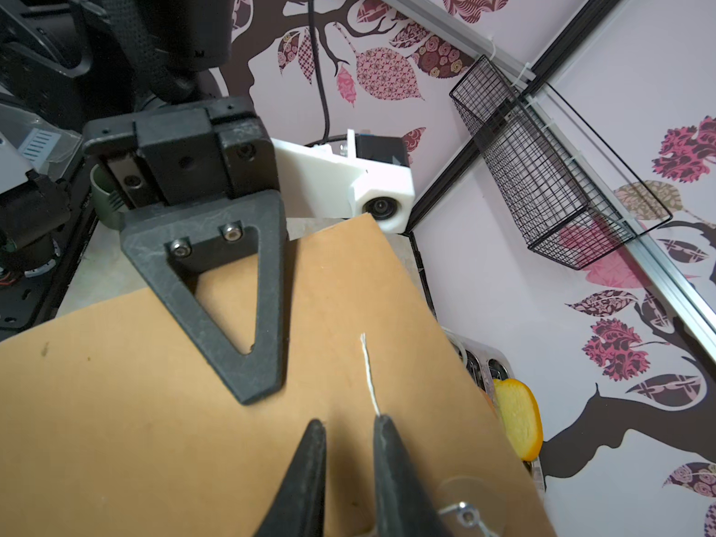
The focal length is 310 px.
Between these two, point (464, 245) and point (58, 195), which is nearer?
point (58, 195)

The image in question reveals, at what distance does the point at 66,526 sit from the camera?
99 millimetres

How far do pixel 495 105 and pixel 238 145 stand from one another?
2.275ft

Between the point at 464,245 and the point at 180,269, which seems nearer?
the point at 180,269

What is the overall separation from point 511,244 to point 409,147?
1.051ft

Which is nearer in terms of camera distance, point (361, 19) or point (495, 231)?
point (361, 19)

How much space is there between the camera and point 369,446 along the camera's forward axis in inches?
4.47

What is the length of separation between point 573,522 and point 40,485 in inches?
26.51

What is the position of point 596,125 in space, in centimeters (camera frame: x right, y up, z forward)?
(41.8, 23.5, 54.9)

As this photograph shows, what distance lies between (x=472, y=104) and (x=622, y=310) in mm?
450

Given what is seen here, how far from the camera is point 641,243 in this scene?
0.455 metres

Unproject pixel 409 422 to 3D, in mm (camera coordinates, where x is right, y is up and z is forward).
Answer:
(19, -53, 117)

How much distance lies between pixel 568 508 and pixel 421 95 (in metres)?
0.749

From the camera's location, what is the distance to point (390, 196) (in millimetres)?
171

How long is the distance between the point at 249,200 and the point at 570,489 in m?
0.652

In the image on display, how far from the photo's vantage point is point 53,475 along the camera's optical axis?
105 mm

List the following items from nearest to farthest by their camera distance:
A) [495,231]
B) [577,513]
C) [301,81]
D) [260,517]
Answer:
1. [260,517]
2. [577,513]
3. [301,81]
4. [495,231]

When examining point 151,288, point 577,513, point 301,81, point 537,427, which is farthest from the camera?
point 301,81

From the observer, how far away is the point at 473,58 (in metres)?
0.615

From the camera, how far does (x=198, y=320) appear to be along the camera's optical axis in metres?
0.124

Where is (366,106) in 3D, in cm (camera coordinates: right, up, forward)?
(1.8, 33.0, 66.5)

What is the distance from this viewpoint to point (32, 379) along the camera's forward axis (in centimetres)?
11.7

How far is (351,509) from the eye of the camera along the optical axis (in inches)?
4.15
